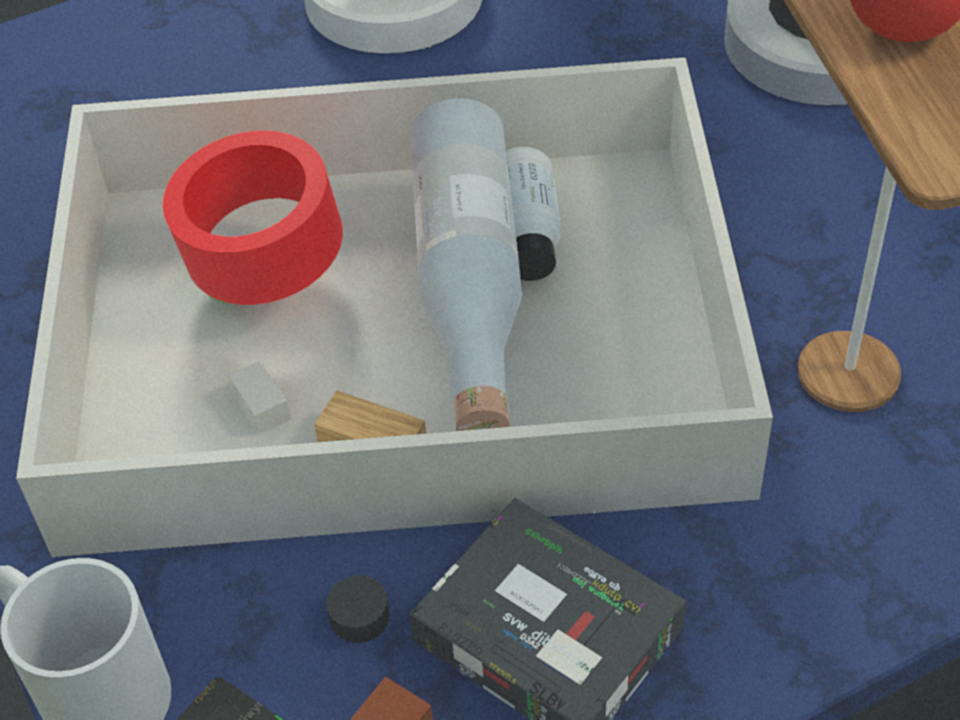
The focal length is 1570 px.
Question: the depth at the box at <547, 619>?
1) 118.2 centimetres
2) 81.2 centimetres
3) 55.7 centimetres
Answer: 2) 81.2 centimetres

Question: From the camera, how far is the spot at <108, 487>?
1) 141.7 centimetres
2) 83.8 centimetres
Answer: 2) 83.8 centimetres

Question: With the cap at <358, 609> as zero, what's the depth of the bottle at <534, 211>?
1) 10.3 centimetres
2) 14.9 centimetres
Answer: 2) 14.9 centimetres

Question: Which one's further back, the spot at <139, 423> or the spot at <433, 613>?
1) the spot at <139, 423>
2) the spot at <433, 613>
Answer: 1) the spot at <139, 423>

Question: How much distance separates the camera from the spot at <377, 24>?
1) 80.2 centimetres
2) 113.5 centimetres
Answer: 2) 113.5 centimetres

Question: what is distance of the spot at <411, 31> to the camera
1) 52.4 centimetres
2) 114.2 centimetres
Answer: 2) 114.2 centimetres

